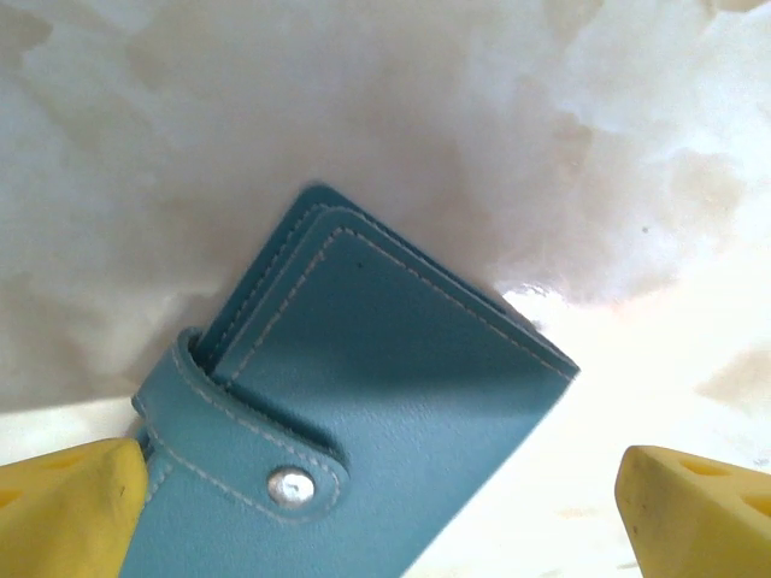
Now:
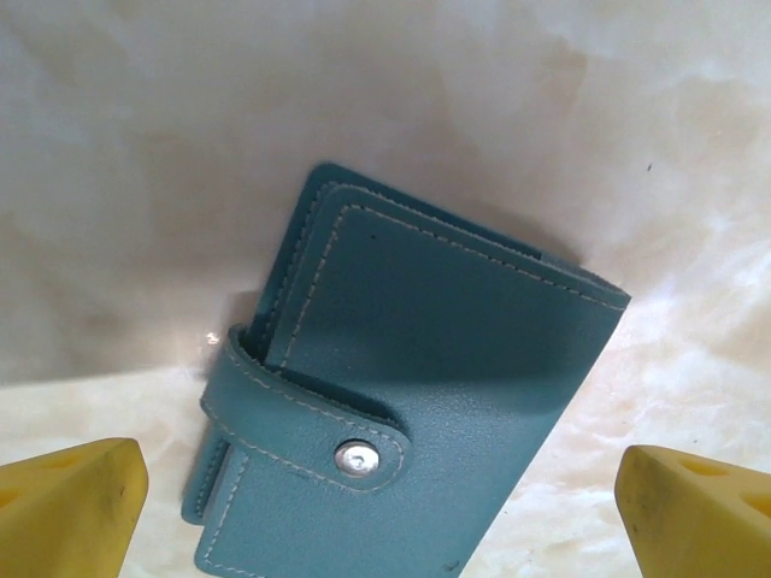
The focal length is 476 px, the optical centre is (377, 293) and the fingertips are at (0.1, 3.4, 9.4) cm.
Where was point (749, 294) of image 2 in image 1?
[735, 343]
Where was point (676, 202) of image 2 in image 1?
[668, 260]
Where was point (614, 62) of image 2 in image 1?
[617, 135]
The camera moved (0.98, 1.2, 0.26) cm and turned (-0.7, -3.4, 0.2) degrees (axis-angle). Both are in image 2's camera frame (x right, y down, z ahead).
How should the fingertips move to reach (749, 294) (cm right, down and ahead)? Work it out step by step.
Match in image 1: (735, 343)
Lens distortion: small
Without the rotation = (735, 343) rotated by (0.7, 3.4, -0.2) degrees = (781, 338)
Disparity in y = 338 - 294 = 44 px
Pixels from centre = 338 - 293 = 45 px
Depth = (focal length · move down - pixels from centre · move ahead) / disparity = (476 · 1.2 - 45 · 0.26) / 44 = (571.2 - 11.7) / 44 = 559.5 / 44 = 12.7 cm
Right of the camera ≈ 10.1 cm
Down from the camera ≈ 0.0 cm
Offset = (right, down, depth) - fingertips = (10.1, 0.0, 12.7) - (0.1, 3.4, 9.4) = (10.0, -3.4, 3.3) cm
Between the fingers? no
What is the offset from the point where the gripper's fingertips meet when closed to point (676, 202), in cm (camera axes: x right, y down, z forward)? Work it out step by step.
Match in image 1: (668, 260)
Lens distortion: small
Without the rotation = (668, 260) rotated by (0.7, 3.4, -0.2) degrees = (708, 252)
Disparity in y = 252 - 202 = 50 px
Pixels from centre = 252 - 293 = -41 px
Depth = (focal length · move down - pixels from centre · move ahead) / disparity = (476 · 1.2 - (-41) · 0.26) / 50 = (571.2 - (-10.66)) / 50 = 581.86 / 50 = 11.6 cm
Right of the camera = (x - centre x) · depth / focal length = (676 - 377) · 11.6 / 476 = 7.3 cm
Down from the camera = (y - centre y) · depth / focal length = (202 - 293) · 11.6 / 476 = -2.2 cm
Offset = (right, down, depth) - fingertips = (7.3, -2.2, 11.6) - (0.1, 3.4, 9.4) = (7.2, -5.6, 2.2) cm
Between the fingers? no
